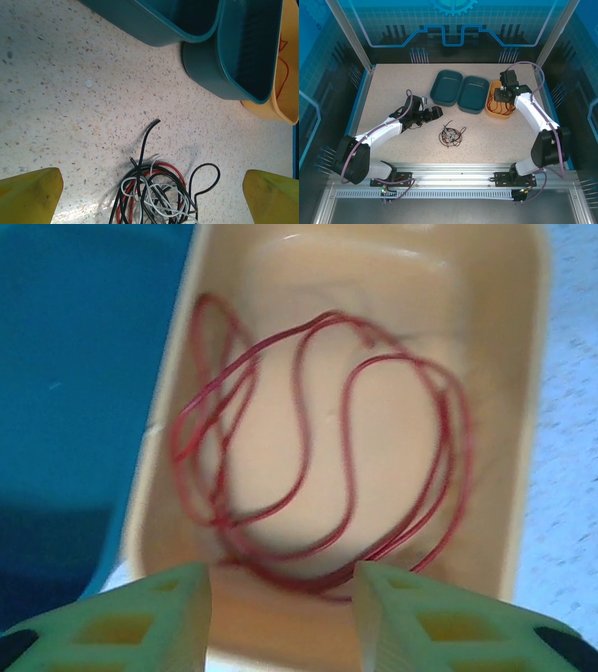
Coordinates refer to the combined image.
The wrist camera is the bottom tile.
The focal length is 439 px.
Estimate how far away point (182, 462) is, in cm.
22.3
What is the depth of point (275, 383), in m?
0.256
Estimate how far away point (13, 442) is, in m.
0.253
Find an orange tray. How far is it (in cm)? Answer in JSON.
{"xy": [396, 273], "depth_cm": 26.1}
